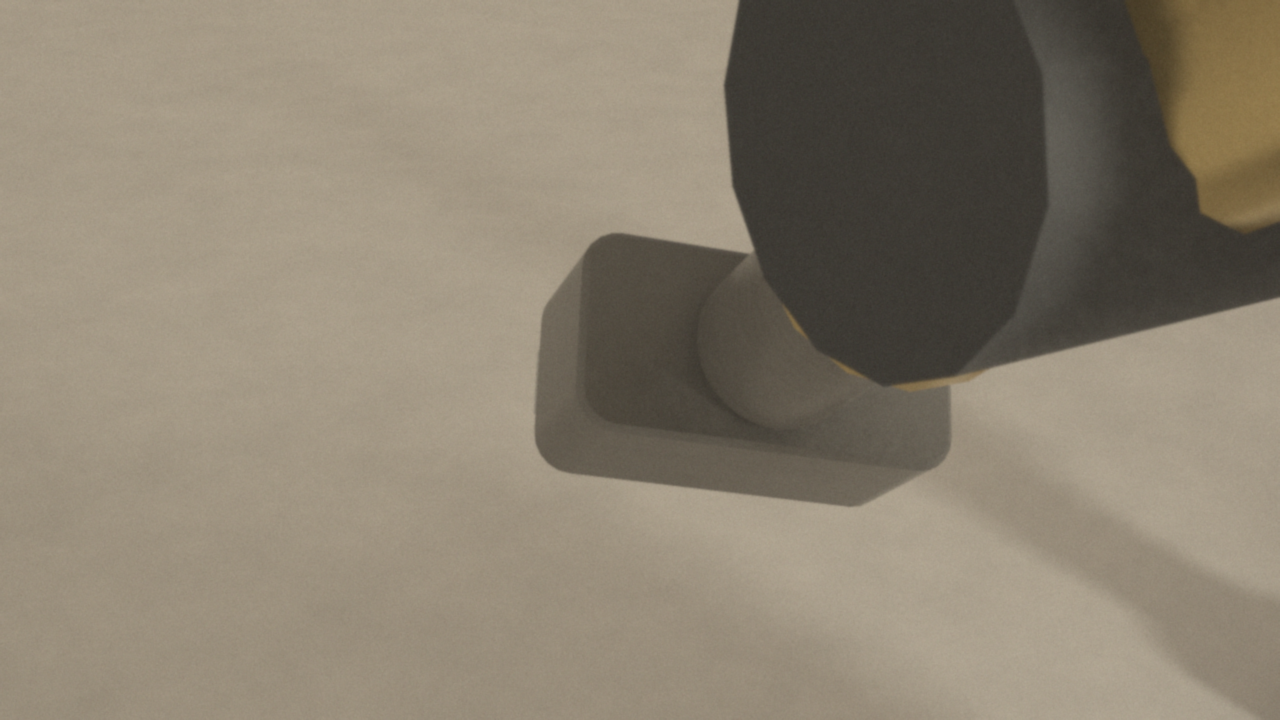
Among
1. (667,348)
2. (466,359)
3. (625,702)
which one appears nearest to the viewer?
(667,348)

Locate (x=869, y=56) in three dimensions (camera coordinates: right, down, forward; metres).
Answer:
(0.038, -0.050, 0.275)

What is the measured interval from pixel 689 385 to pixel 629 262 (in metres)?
0.04

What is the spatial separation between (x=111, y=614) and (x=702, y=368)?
0.38m

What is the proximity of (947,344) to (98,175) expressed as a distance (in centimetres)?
116.0

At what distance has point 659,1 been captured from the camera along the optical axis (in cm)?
210.1

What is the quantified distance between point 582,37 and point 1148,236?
1655 mm

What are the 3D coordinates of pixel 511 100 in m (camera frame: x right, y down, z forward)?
(-0.122, -0.247, 1.581)

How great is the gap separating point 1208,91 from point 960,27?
3.8 cm

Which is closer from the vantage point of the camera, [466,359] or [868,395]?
[868,395]

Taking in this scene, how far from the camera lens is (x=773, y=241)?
30.8cm

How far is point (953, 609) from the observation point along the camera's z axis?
2.335 ft

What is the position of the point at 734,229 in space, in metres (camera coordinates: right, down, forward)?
(0.069, -0.095, 1.212)

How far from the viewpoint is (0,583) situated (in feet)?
2.36

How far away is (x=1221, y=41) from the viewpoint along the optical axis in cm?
24.4

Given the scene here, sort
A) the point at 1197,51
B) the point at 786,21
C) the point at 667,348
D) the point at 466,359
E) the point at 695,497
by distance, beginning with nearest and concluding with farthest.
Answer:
the point at 1197,51, the point at 786,21, the point at 667,348, the point at 695,497, the point at 466,359

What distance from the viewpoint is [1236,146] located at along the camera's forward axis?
253mm

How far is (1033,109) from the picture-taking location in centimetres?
24.4

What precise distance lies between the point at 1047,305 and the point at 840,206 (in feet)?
0.15

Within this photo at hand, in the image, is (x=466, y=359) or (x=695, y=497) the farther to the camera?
(x=466, y=359)

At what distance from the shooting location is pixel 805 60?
29.0 centimetres

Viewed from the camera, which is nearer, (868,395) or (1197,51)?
(1197,51)

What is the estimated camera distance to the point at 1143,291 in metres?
0.27
